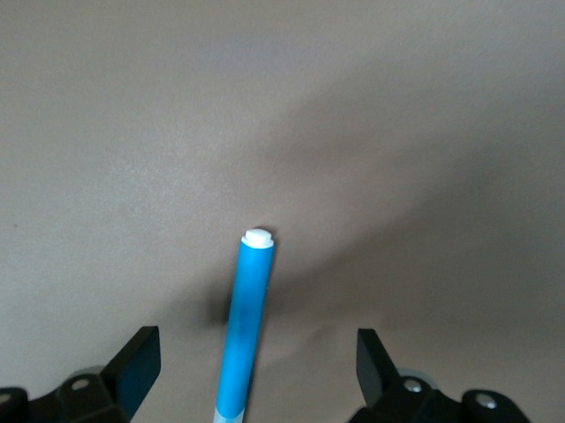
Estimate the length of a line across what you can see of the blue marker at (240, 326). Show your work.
Actual size ≈ 1.6 cm
Endpoints: (228, 324), (259, 329)
Size in pixels = √((259 − 228)² + (329 − 324)²) = 31 px
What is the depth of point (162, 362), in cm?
18.6
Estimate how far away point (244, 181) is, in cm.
16.6
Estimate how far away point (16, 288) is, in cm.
18.5
